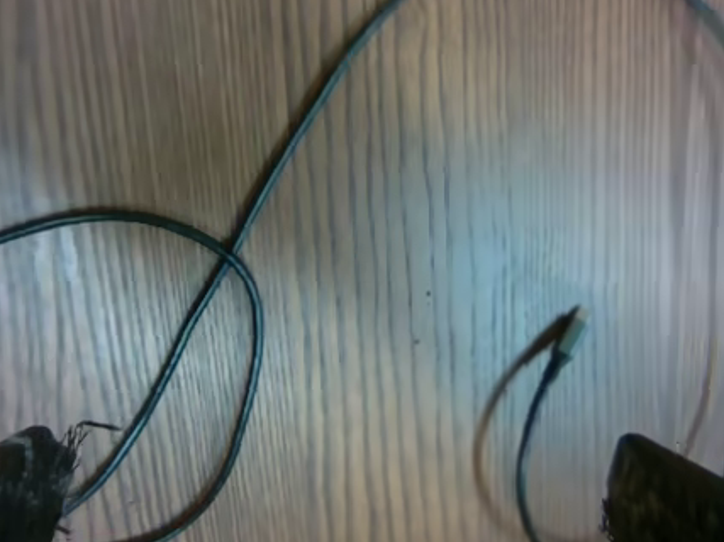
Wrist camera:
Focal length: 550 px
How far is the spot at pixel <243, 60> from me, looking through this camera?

0.221 metres

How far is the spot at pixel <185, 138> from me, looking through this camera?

0.220 metres

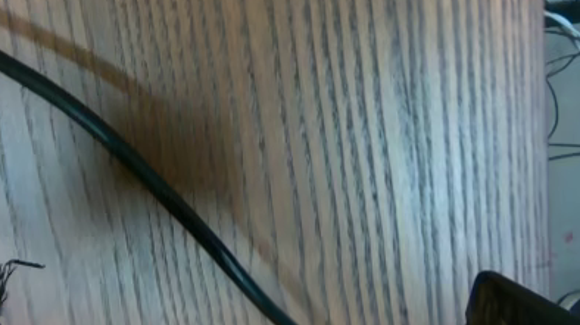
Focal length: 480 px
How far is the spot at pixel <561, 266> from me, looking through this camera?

1.167 metres

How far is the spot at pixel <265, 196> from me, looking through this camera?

0.161 metres

